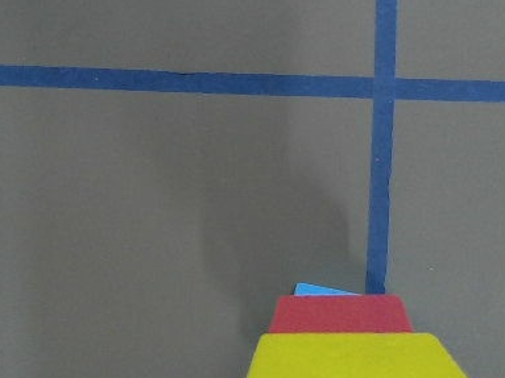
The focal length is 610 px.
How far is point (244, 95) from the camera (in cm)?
29.0
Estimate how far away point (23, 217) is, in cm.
29.7
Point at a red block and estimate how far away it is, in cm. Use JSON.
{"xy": [373, 312], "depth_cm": 22.6}
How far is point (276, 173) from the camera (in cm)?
29.3
